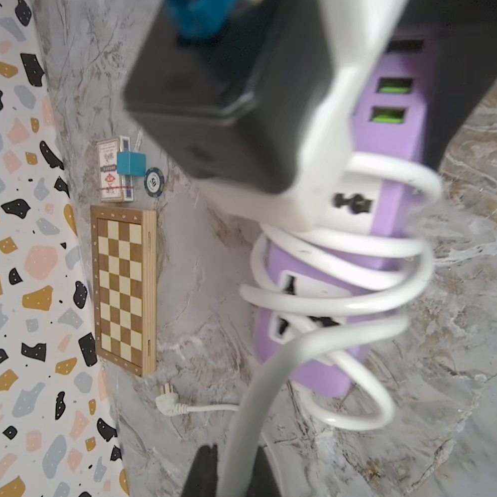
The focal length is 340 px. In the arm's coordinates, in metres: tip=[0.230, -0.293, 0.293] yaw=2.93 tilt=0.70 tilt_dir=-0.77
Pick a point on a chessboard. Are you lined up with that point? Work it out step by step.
Chessboard: pixel (124, 228)
Spot straight below the gripper: (323, 375)
Gap right in the picture ≈ -0.371 m
Gap up in the picture ≈ 0.059 m
Picture right, in the arm's axes = (cos(yaw), sin(yaw)) = (cos(2.93), sin(2.93)) = (-0.978, 0.210)
Picture up, in the arm's axes = (-sin(yaw), cos(yaw)) = (-0.210, -0.978)
Move = gap right * picture right + gap up * picture up = -0.371 * (-0.978, 0.210) + 0.059 * (-0.210, -0.978) = (0.350, -0.136) m
Goal = tip + move = (0.230, -0.293) + (0.350, -0.136) = (0.580, -0.429) m
Length of the move = sqrt(0.350^2 + (-0.136)^2) = 0.375 m
Lined up (within 0.02 m)? 0.375 >= 0.02, so no
